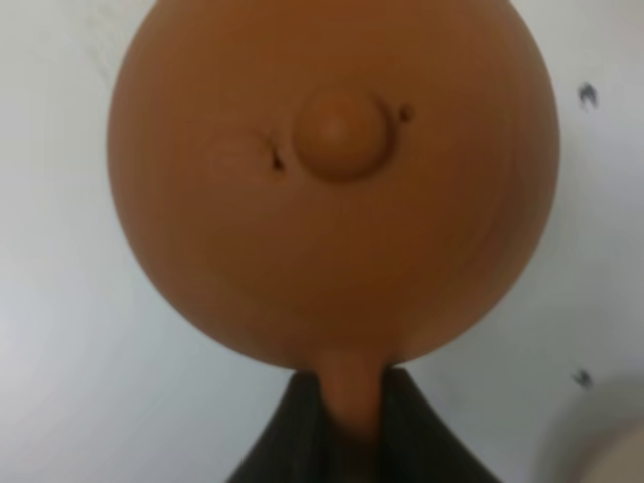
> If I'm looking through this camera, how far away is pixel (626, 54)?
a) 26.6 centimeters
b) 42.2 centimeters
a
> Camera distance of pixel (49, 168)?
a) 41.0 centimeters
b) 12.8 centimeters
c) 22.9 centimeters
c
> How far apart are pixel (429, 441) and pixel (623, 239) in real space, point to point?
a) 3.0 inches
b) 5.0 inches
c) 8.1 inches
c
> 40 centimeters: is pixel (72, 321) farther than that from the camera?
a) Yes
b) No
b
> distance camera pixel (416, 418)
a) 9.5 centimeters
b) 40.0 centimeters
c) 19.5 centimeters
a
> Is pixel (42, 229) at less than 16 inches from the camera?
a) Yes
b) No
a
